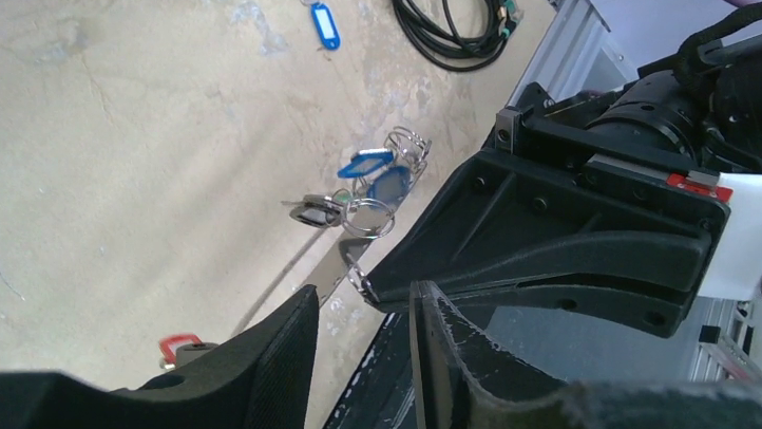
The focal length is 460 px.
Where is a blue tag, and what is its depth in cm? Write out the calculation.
Pixel: (326, 29)
Edge pixels: (317, 4), (333, 48)
Size in pixels = sqrt((333 - 317)**2 + (48 - 4)**2) = 47 px
True size ~ 4.7 cm
Depth = focal length * true size / size in pixels = 460 * 4.7 / 47 = 46.0 cm
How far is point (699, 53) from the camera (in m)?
0.210
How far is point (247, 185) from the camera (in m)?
0.401
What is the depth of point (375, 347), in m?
0.444
